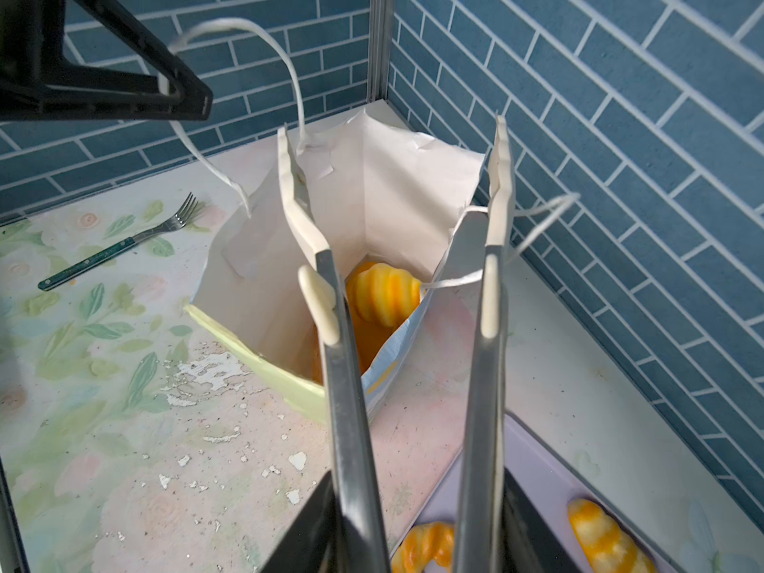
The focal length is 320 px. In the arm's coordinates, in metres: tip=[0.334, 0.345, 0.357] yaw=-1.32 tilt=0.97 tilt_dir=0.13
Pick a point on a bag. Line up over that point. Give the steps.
Bag: at (392, 164)
Spot straight below the gripper: (358, 485)
Gap right in the picture ≈ 0.004 m
Gap up in the picture ≈ 0.237 m
Picture right, in the arm's axes = (cos(yaw), sin(yaw)) = (cos(-1.32), sin(-1.32)) = (0.248, -0.969)
Picture up, in the arm's axes = (-sin(yaw), cos(yaw)) = (0.969, 0.248)
Move = gap right × picture right + gap up × picture up = 0.004 × (0.248, -0.969) + 0.237 × (0.969, 0.248) = (0.231, 0.055) m
New position = tip + move = (0.334, 0.345) + (0.231, 0.055) = (0.565, 0.400) m
Distance to move = √(0.231² + 0.055²) = 0.237 m
Already lined up (within 0.02 m)? 0.237 ≥ 0.02, so no
